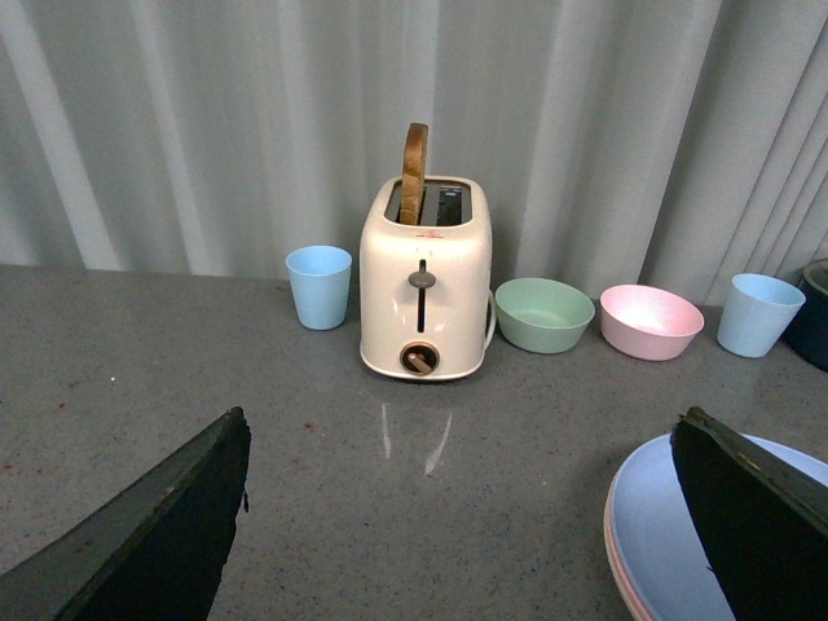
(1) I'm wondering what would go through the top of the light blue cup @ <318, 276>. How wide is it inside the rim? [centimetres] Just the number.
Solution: 7
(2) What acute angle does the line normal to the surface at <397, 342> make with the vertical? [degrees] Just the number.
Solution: 90
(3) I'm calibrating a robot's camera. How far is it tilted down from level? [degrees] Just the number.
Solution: 30
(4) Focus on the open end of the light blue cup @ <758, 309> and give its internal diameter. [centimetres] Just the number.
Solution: 7
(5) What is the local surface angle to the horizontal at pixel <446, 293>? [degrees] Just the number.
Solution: 88
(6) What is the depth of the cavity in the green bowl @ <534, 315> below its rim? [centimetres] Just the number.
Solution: 4
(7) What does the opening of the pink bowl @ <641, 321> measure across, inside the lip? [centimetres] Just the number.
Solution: 10
